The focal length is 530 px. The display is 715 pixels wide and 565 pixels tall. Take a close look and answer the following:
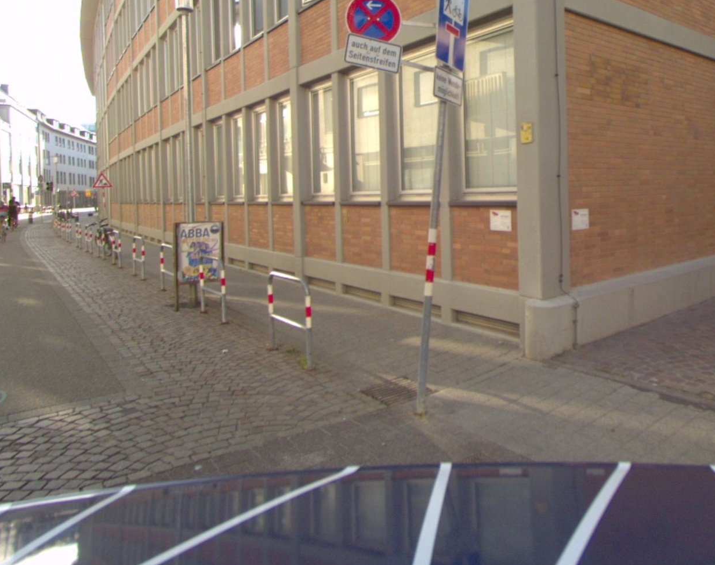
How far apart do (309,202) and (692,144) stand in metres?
6.01

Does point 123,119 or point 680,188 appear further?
point 123,119

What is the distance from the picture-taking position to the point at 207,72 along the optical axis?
12701 mm

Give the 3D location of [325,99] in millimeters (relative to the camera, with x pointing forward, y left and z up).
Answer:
(8402, 478, 2954)

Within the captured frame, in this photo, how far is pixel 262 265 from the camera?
1077 centimetres

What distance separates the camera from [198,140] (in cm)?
1426

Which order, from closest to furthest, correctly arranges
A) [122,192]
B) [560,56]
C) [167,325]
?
[560,56]
[167,325]
[122,192]

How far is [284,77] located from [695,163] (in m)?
6.80

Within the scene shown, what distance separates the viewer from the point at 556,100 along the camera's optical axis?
185 inches

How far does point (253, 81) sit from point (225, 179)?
2.68m

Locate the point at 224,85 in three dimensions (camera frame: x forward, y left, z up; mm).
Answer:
(11779, 2840, 4358)

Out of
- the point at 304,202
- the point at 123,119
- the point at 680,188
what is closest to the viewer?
the point at 680,188

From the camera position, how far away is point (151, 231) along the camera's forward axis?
20.0 meters

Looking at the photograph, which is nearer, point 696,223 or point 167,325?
point 696,223

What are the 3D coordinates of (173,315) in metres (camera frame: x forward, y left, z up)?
(8.16, 2.49, -0.40)

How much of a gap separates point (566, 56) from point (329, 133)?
14.1 ft

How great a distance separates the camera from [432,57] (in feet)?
10.7

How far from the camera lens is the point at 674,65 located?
593 centimetres

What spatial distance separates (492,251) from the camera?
214 inches

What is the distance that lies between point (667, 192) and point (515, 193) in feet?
8.81

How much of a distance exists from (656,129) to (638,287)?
199cm

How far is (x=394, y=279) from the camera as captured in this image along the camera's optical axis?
7018 mm
